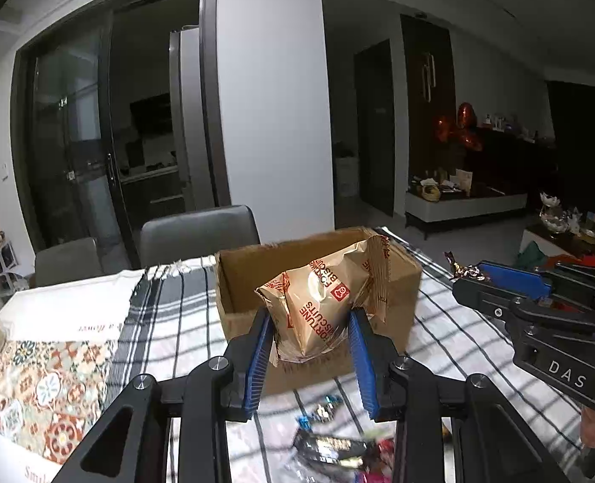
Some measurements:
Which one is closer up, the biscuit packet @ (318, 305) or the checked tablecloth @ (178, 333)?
I'd say the biscuit packet.
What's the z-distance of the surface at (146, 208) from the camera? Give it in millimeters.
Roughly 3047 mm from the viewpoint.
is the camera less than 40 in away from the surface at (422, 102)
nope
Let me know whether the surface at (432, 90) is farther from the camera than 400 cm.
nope
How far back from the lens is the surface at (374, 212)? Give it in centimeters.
Close to 306.6 cm.
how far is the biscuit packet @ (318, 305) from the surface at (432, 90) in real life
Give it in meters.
It's about 2.831 m.
